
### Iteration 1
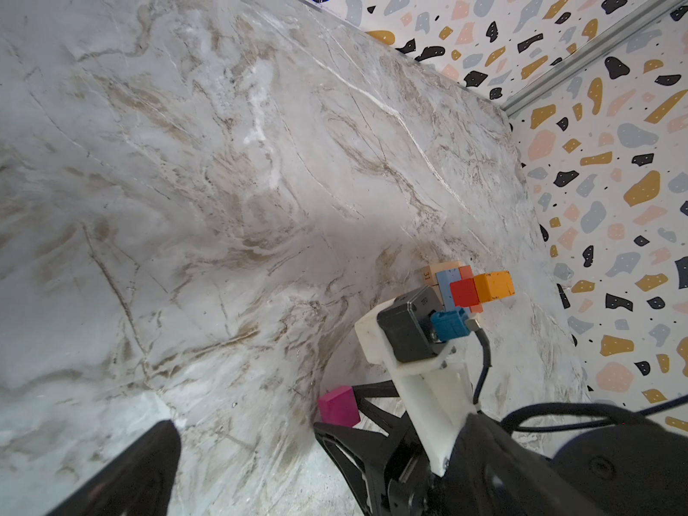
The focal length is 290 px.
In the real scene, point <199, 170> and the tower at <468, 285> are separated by 303 mm, point to point.
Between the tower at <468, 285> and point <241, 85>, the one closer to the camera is point <241, 85>.

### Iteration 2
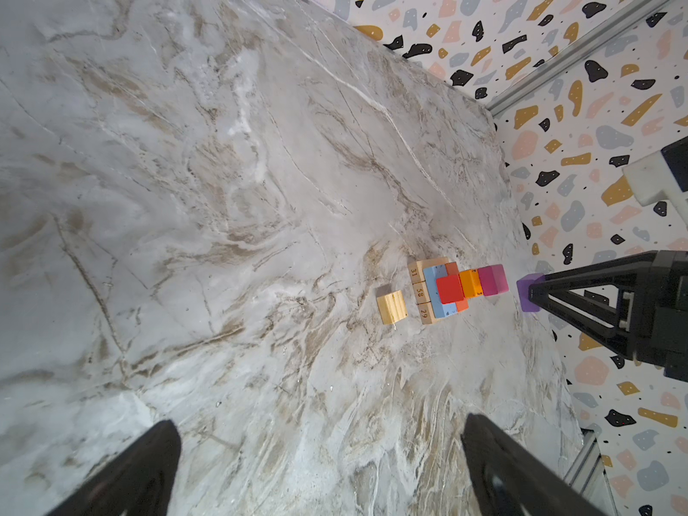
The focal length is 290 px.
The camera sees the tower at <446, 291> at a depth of 356 mm.
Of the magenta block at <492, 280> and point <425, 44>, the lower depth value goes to the magenta block at <492, 280>.
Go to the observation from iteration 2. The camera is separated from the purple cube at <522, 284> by 291 mm.
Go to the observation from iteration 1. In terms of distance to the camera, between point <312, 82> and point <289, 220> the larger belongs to point <312, 82>.
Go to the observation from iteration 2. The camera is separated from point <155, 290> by 198 mm.
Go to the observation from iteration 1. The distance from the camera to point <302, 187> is 307 mm.
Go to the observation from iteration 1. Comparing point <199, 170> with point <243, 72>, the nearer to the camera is point <199, 170>.
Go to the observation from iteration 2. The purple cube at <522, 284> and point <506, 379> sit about 261 mm from each other.
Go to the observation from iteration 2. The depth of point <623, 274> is 225 mm.
